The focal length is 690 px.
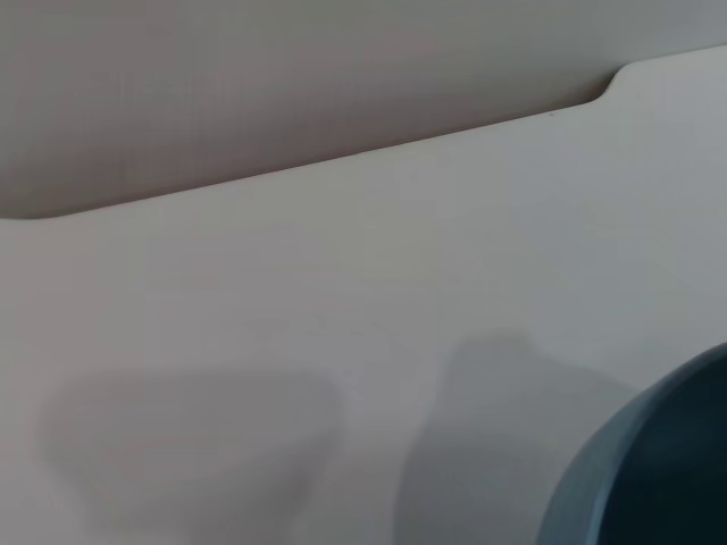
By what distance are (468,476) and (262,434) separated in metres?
0.079

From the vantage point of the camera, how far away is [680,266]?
0.349m

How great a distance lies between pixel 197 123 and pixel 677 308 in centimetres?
24.1

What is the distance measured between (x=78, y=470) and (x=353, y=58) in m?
0.209

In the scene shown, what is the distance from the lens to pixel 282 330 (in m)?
0.281

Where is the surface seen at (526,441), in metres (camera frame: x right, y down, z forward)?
(0.068, 0.066, 0.276)

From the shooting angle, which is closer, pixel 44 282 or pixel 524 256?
pixel 44 282

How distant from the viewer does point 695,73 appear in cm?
44.8

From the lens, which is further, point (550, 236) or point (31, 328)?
point (550, 236)

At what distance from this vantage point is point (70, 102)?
0.275 meters

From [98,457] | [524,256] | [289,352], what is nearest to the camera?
[98,457]

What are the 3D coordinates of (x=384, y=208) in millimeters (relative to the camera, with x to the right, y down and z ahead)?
(14, -32, 329)

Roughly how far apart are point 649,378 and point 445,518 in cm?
11.8

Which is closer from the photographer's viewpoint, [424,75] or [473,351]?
[473,351]

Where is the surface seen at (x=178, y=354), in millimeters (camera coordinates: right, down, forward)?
(-68, 30, 265)

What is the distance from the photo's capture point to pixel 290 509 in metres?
0.242

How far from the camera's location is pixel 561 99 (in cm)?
43.1

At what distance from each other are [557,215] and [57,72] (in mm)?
236

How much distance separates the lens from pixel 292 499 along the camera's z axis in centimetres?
24.4

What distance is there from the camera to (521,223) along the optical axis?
0.343 m

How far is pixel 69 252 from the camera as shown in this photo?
28.0cm

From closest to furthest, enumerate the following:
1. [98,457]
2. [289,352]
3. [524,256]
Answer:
[98,457]
[289,352]
[524,256]

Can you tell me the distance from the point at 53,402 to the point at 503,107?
0.957 feet
